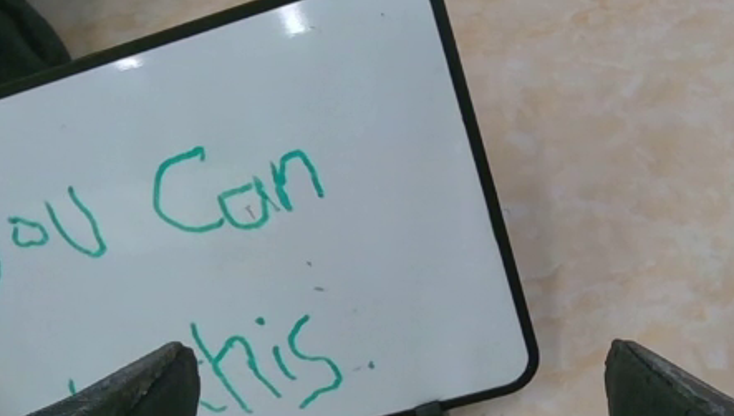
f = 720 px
<question>How far does the camera sit from point column 635, row 216? Use inches.</question>
<answer>16.8 inches</answer>
<question>how far is point column 635, row 216 from point column 27, row 161 in real life
Use inches.</question>
<answer>13.0 inches</answer>
<question>If you measured from the camera, would point column 555, row 169 or point column 552, row 337 be closer?</question>
<answer>Point column 552, row 337</answer>
<question>I'm wondering how far point column 555, row 169 is from point column 552, row 337. Use inches.</question>
<answer>4.7 inches</answer>
<question>From the camera, how far is point column 449, row 40? Use inches.</question>
<answer>11.8 inches</answer>
<question>How far does point column 27, row 161 lie from the point of view of this shot? Use inches.</question>
<answer>13.1 inches</answer>
<question>Depth ordering question: point column 199, row 305 in front of point column 549, row 35 relative to the camera?</question>
<answer>Yep</answer>
